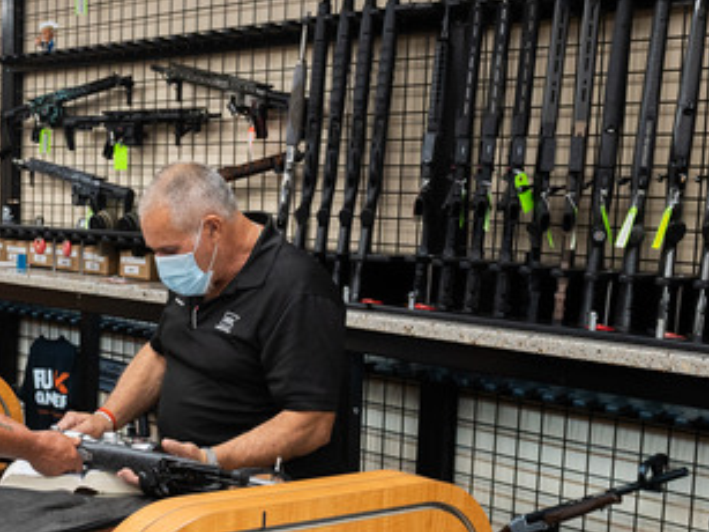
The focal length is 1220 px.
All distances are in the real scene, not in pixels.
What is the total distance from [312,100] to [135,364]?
1.74 metres

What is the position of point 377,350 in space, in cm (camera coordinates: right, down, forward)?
(7, 26, 377)

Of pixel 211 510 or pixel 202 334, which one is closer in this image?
pixel 211 510

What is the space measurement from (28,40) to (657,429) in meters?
3.65

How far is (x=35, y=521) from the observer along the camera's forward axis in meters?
1.72

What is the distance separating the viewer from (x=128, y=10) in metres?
5.43

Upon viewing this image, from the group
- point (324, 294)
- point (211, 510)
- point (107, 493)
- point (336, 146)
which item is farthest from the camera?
point (336, 146)

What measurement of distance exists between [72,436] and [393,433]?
2.49m

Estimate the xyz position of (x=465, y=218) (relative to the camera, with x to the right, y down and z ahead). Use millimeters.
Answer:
(341, -148, 3982)

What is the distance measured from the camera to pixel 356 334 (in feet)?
12.6

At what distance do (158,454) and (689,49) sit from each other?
2.08m

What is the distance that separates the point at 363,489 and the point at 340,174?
2.94 metres

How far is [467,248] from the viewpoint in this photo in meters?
3.96

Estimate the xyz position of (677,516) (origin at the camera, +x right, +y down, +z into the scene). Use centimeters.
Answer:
(95, 75, 379)

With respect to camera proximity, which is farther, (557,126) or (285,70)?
(285,70)

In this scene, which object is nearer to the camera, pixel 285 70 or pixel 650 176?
pixel 650 176

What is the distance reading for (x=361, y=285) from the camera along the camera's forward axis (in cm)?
414

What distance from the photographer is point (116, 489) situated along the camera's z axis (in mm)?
1967

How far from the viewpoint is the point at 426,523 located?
5.80 ft

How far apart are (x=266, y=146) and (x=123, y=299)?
0.86 metres

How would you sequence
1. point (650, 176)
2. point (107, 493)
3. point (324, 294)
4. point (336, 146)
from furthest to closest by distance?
point (336, 146), point (650, 176), point (324, 294), point (107, 493)

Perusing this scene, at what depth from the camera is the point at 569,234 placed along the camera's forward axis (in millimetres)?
3819

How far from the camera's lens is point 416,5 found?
4.13 meters
